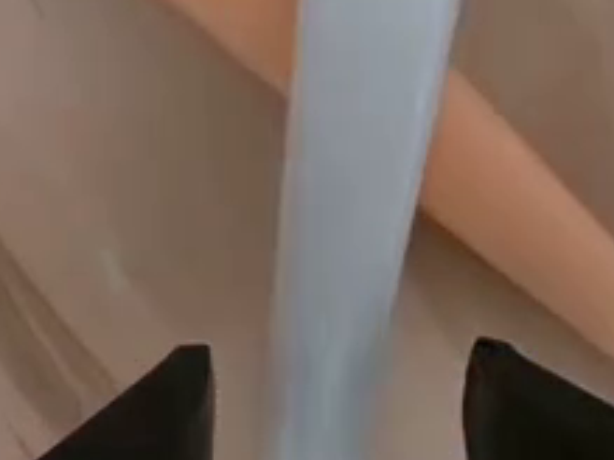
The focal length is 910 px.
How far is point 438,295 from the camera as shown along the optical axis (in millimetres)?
125

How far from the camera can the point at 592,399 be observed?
91 millimetres

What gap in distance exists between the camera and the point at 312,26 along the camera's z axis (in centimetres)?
9.8

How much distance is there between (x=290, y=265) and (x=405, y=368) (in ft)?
0.095

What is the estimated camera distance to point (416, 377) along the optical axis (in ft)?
0.420

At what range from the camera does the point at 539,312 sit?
12.6cm

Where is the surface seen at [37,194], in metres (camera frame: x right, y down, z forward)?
(-0.036, -0.005, 0.119)

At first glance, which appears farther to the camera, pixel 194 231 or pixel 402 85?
pixel 194 231

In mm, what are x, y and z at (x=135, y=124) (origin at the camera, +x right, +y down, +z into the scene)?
(-22, -14, 118)

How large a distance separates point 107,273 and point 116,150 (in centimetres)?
1.7

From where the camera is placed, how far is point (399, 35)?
9.6 cm

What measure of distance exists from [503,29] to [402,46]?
2.6 cm

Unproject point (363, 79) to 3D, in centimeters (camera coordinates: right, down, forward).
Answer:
(0.6, -1.6, 9.8)

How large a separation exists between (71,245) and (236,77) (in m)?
0.032

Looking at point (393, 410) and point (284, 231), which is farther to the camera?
point (393, 410)

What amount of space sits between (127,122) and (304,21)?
0.031 meters

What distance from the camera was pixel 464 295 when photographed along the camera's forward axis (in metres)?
0.125

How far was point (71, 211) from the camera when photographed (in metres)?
0.120

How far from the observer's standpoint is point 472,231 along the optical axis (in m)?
0.115
